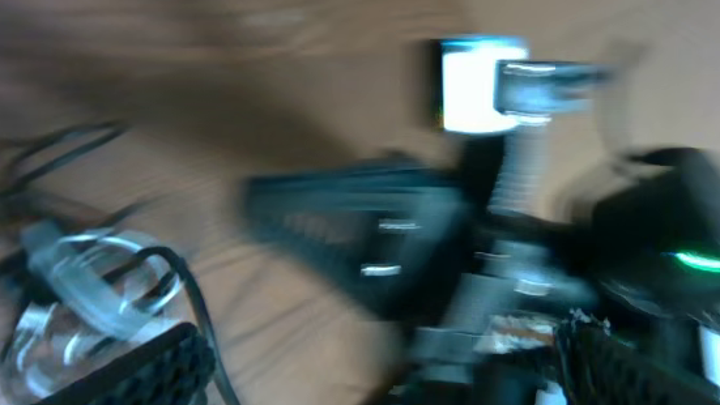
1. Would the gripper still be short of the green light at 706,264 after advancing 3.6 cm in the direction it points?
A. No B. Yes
B
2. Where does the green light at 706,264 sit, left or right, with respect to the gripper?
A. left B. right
B
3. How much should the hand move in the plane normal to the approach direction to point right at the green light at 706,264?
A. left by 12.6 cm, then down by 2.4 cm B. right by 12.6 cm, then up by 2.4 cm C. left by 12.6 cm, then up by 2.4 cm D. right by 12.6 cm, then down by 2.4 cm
D
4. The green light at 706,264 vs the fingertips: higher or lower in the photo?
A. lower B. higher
B
